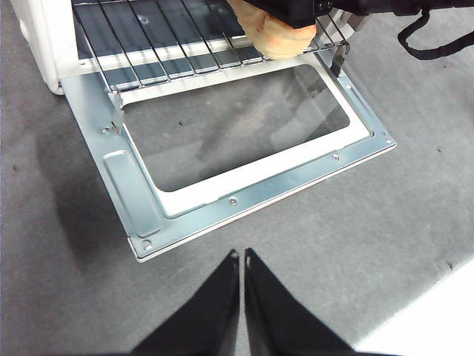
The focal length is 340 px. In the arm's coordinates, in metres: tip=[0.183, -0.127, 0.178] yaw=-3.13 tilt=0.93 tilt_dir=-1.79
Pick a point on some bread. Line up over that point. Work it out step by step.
Bread: pixel (274, 37)
Spot straight below the gripper: (185, 314)
Error right in the picture ≈ 0.046 m
Error up in the picture ≈ 0.213 m
Picture right, in the arm's axes = (cos(yaw), sin(yaw)) = (cos(-3.13), sin(-3.13)) = (-1.000, -0.012)
Picture up, in the arm's axes = (-sin(yaw), cos(yaw)) = (0.012, -1.000)
Move = error right · picture right + error up · picture up = 0.046 · (-1.000, -0.012) + 0.213 · (0.012, -1.000) = (-0.043, -0.214) m
New position = tip + move = (0.183, -0.127) + (-0.043, -0.214) = (0.140, -0.341) m
Distance to move = √((-0.043)² + (-0.214)²) = 0.218 m
Already lined up (within 0.02 m)? 0.218 ≥ 0.02, so no
